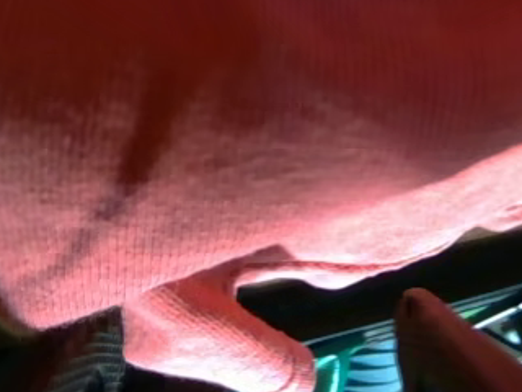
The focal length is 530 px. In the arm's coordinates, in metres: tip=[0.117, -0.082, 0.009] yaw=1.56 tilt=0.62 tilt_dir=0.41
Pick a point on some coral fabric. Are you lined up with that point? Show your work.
Coral fabric: pixel (225, 61)
Going straight down, the gripper lands at: (221, 196)
Offset right in the image ~ 0.001 m
Offset up in the image ~ 0.053 m
Image right, in the arm's axes = (cos(yaw), sin(yaw)) = (cos(1.56), sin(1.56)) = (0.011, 1.000)
Image up, in the arm's axes = (-sin(yaw), cos(yaw)) = (-1.000, 0.011)
Move = offset right * image right + offset up * image up = 0.001 * (0.011, 1.000) + 0.053 * (-1.000, 0.011) = (-0.053, 0.002) m
Goal = tip + move = (0.117, -0.082) + (-0.053, 0.002) = (0.064, -0.080) m
Distance to move = sqrt((-0.053)**2 + 0.002**2) = 0.053 m
Lined up (within 0.02 m)? 0.053 >= 0.02, so no
